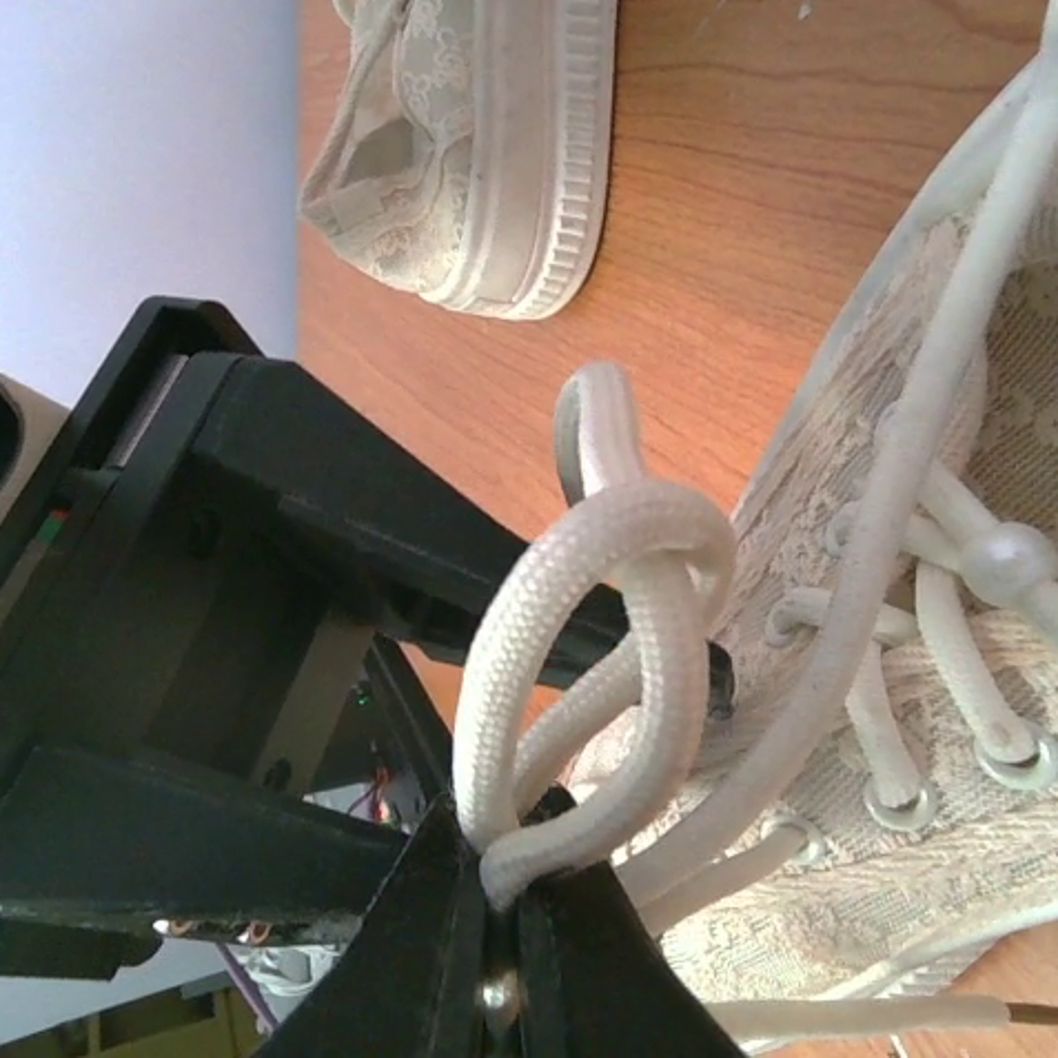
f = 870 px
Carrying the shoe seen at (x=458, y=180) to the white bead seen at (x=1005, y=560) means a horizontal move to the right in the frame.
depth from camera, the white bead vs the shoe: closer
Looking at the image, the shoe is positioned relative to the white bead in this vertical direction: up.
